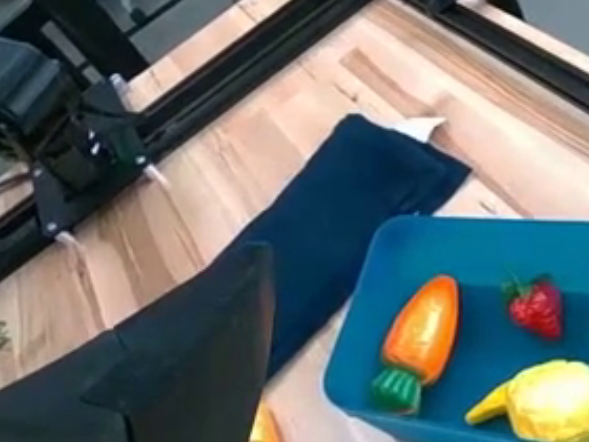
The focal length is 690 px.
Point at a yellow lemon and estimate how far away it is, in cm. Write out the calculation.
Pixel: (556, 403)
Opposite edges: (537, 441), (554, 360)
Size in the image = √((554 - 537)² + (441 - 360)²) = 83 px
True size ≈ 4.1 cm
Depth = focal length · true size / size in the image = 690 · 4.1 / 83 = 34.1 cm
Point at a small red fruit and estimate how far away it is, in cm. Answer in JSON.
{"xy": [537, 308], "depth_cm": 40.2}
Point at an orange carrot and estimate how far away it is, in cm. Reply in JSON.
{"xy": [417, 339], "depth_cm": 41.1}
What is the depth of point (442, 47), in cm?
64.4
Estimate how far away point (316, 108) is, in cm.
65.9
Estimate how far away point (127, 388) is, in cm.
6.2
